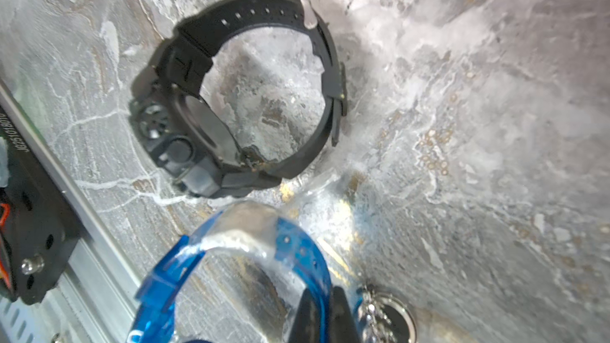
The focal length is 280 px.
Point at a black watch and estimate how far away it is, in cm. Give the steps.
Location: (183, 130)
Edge pixels: (140, 143), (336, 52)
Size in the image = sqrt((336 - 140)**2 + (143 - 52)**2) = 216 px
Real size ~ 7.4 cm
Distance from the camera = focal length * real size / size in the image = 280 * 7.4 / 216 = 9.6 cm
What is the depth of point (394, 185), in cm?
11.6
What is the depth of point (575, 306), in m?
0.10
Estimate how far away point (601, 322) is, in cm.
9.3
